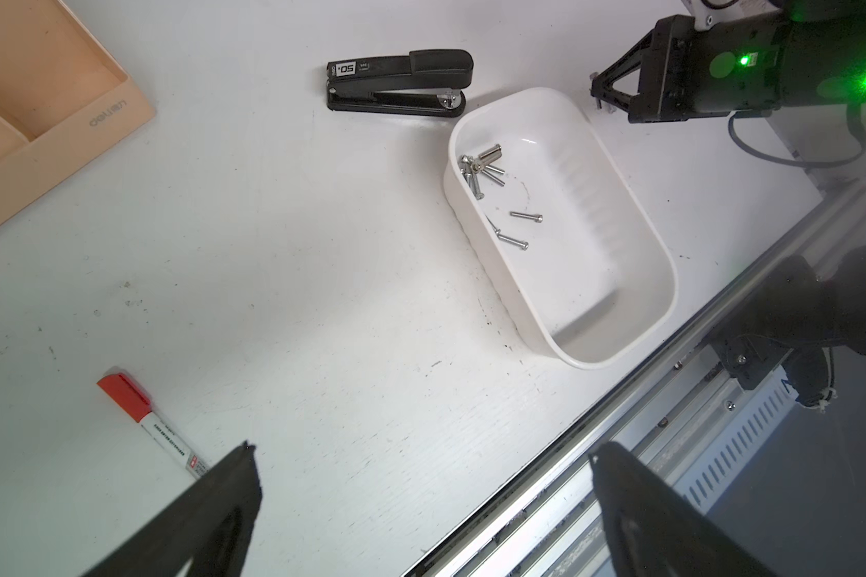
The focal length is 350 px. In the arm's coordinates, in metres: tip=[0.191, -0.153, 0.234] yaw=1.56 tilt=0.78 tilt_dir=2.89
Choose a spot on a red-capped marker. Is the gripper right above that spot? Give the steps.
Red-capped marker: pixel (150, 418)
Spot straight below the gripper: (371, 400)
Error right in the picture ≈ -0.167 m
Error up in the picture ≈ -0.010 m
Picture right, in the arm's axes = (cos(yaw), sin(yaw)) = (cos(1.56), sin(1.56)) = (0.011, 1.000)
Picture up, in the arm's axes = (-sin(yaw), cos(yaw)) = (-1.000, 0.011)
Move = error right × picture right + error up × picture up = -0.167 × (0.011, 1.000) + (-0.010) × (-1.000, 0.011) = (0.008, -0.167) m
Target = tip + move = (0.191, -0.153) + (0.008, -0.167) = (0.199, -0.320) m
Distance to move = √(0.008² + (-0.167)²) = 0.167 m
Lined up (within 0.02 m)? 0.167 ≥ 0.02, so no
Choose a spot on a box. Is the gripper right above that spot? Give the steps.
Box: pixel (594, 268)
Spot straight below the gripper: (371, 400)
Error right in the picture ≈ 0.241 m
Error up in the picture ≈ 0.126 m
Picture right, in the arm's axes = (cos(yaw), sin(yaw)) = (cos(1.56), sin(1.56)) = (0.011, 1.000)
Picture up, in the arm's axes = (-sin(yaw), cos(yaw)) = (-1.000, 0.011)
Move = error right × picture right + error up × picture up = 0.241 × (0.011, 1.000) + 0.126 × (-1.000, 0.011) = (-0.123, 0.242) m
Target = tip + move = (0.191, -0.153) + (-0.123, 0.242) = (0.068, 0.089) m
Distance to move = √((-0.123)² + 0.242²) = 0.271 m
Lined up (within 0.02 m)? 0.271 ≥ 0.02, so no
